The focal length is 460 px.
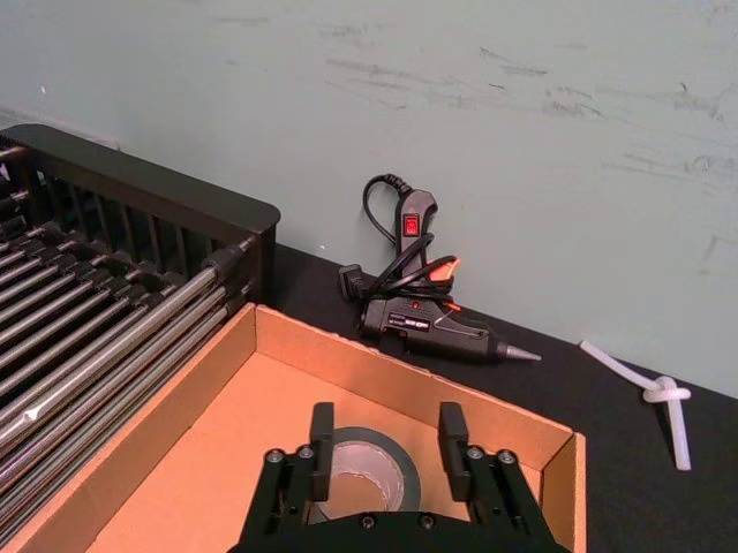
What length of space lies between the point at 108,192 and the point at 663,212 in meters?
0.34

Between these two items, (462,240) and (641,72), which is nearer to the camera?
(641,72)

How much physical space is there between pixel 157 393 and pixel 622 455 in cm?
26.5

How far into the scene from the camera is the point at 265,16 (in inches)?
11.79

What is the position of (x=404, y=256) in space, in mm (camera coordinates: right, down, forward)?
(21, -18, 296)

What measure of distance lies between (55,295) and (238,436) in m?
0.17

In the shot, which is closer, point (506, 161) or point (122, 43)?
point (506, 161)

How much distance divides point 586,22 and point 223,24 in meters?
0.23

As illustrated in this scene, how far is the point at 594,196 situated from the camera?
0.28 m

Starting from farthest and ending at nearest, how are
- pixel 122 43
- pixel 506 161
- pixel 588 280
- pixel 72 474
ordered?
pixel 122 43 > pixel 588 280 > pixel 506 161 > pixel 72 474

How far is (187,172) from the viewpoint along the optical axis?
40.0 centimetres

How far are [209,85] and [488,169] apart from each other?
0.22 meters

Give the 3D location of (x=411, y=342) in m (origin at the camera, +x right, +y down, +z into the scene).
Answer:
(0.027, 0.041, 0.310)

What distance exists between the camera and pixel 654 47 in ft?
0.75

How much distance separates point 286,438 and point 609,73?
0.27m

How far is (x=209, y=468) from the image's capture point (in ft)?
0.76

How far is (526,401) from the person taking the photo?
0.970 feet

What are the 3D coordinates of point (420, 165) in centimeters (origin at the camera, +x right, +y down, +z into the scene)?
(3.3, -8.1, 31.2)

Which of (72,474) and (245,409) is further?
(245,409)

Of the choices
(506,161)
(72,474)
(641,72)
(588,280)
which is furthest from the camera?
(588,280)

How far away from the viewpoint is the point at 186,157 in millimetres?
392

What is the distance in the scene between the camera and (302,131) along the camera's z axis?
334 millimetres

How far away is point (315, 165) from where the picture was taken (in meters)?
0.34
